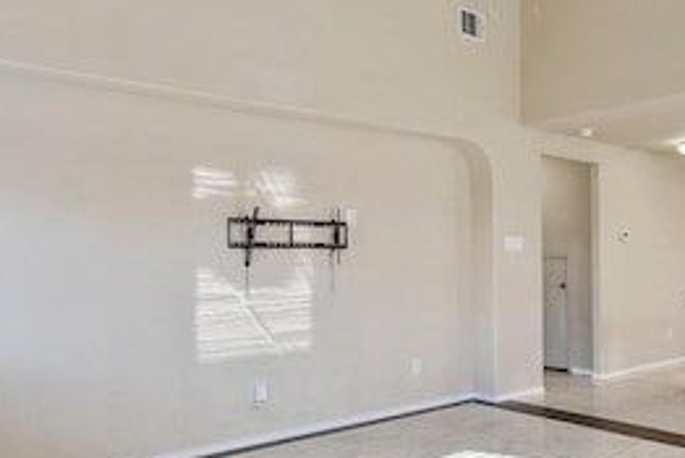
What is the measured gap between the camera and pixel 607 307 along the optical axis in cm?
672

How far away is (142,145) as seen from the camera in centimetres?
473

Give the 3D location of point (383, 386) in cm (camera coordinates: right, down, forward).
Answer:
(36, 125, 560)

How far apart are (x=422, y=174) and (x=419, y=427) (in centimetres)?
206

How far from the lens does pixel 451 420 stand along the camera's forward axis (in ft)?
17.5

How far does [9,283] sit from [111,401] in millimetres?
866

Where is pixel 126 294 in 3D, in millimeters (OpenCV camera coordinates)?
(-1199, 403, 4641)

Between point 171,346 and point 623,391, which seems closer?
point 171,346

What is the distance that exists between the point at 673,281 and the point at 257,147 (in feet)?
16.3

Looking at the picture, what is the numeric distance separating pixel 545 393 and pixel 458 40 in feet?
10.5

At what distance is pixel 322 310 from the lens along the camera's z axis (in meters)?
5.34

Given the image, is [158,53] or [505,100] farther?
[505,100]

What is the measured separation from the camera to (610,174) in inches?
267

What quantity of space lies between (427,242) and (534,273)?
1.11 meters

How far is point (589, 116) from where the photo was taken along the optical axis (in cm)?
559

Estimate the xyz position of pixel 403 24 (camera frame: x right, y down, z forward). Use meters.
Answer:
(0.52, -1.55, 5.47)

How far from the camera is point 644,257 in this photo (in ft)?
23.2

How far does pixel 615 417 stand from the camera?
505 cm

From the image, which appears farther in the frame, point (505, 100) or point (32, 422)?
point (505, 100)

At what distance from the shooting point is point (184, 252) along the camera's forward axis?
190 inches

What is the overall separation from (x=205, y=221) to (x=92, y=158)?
723 mm
